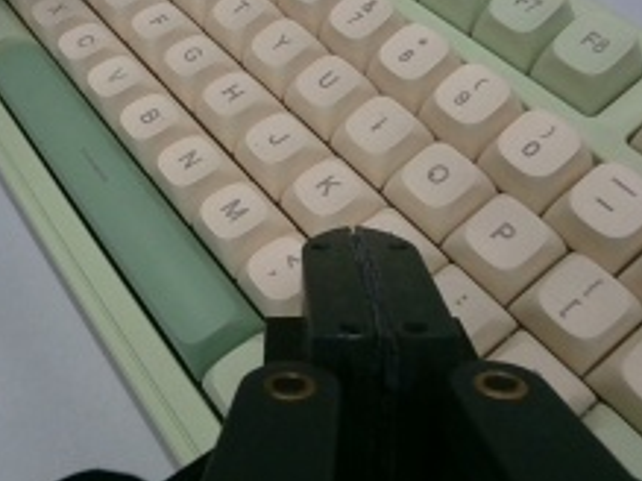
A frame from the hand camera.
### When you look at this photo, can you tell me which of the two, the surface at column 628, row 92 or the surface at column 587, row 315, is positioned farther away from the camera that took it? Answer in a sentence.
The surface at column 628, row 92 is further.

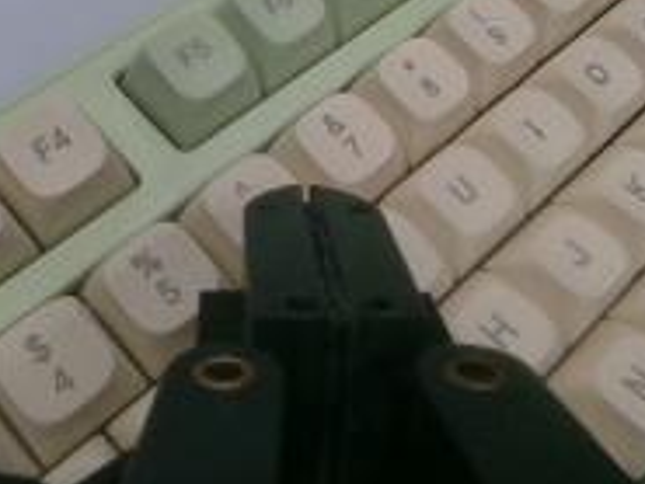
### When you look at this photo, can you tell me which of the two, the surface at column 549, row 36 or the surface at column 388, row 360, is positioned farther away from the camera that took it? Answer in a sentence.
The surface at column 549, row 36 is further.

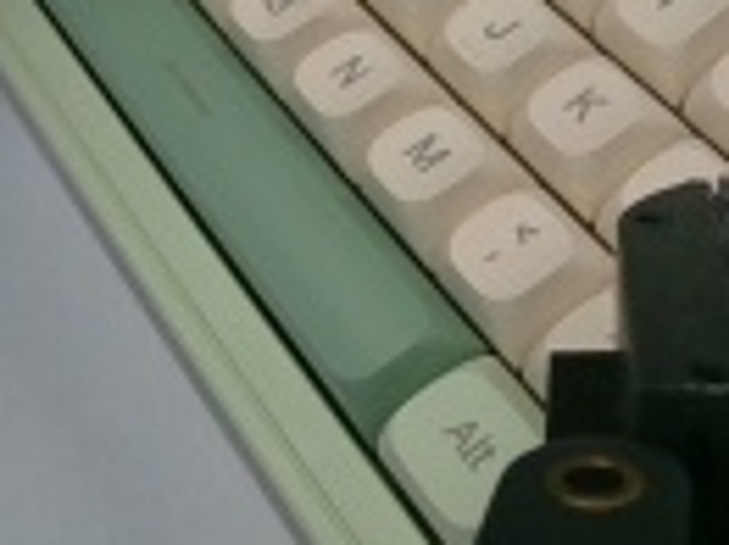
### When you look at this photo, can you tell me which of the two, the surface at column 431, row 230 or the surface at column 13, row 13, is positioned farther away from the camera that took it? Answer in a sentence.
The surface at column 13, row 13 is further.

